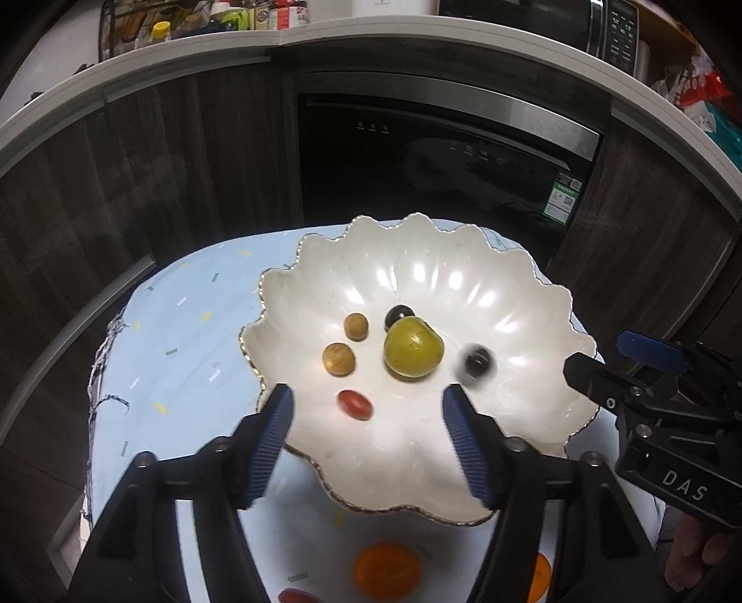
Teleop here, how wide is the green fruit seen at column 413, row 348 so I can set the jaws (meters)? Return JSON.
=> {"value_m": 0.048}
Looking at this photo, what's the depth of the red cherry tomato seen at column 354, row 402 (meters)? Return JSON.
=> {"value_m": 0.203}
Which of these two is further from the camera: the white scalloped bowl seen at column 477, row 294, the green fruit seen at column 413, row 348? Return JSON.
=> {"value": "white scalloped bowl"}
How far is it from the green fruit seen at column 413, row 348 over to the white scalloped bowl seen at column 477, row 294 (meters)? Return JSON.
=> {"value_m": 0.122}
